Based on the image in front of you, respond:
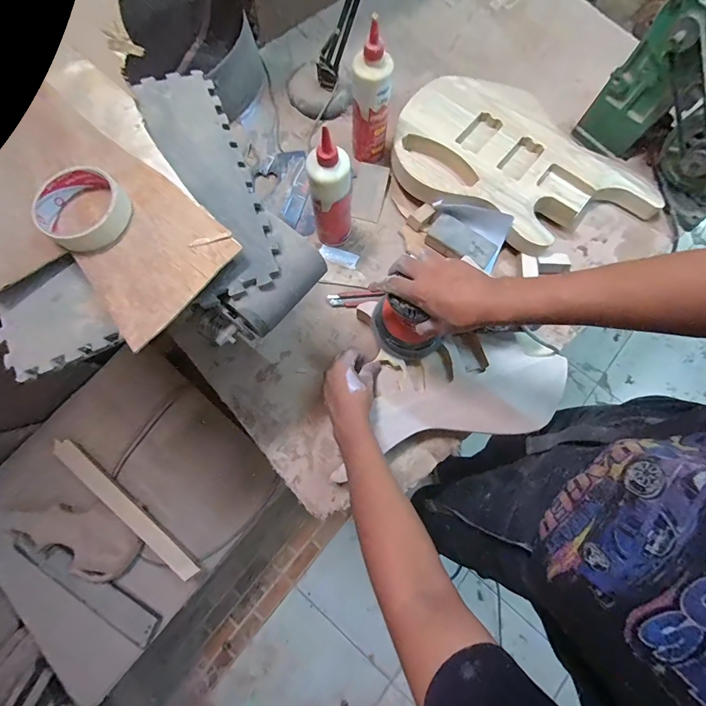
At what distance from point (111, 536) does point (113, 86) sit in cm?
89.7

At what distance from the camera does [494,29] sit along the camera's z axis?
2.759 feet

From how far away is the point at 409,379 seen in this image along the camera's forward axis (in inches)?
23.70

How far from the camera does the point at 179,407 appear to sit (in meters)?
1.08

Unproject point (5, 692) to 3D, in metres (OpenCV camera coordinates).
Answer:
(-0.827, 0.809, 0.888)

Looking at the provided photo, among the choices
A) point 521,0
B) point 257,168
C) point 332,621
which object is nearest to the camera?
point 257,168

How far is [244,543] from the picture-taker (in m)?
1.17

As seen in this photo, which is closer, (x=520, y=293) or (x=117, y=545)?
(x=520, y=293)

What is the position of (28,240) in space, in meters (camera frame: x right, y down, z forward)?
(-0.336, -0.116, 0.386)

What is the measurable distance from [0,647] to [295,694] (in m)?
0.80

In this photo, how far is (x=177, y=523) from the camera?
0.90 meters

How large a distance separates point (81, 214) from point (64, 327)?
0.12m

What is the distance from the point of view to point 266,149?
746 mm

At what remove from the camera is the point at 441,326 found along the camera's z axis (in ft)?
1.50

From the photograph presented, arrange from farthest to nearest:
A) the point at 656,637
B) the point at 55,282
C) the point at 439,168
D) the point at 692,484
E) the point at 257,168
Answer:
the point at 257,168
the point at 439,168
the point at 55,282
the point at 692,484
the point at 656,637

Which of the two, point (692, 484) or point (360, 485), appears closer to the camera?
point (692, 484)

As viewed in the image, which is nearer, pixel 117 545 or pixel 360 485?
pixel 360 485

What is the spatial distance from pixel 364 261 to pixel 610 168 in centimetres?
49.2

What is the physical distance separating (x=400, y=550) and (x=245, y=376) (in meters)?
0.39

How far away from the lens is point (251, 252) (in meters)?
0.40

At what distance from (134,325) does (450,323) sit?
1.104ft

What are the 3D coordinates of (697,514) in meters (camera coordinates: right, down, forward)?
(0.239, 0.112, 0.258)

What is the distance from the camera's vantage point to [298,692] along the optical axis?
1.12m
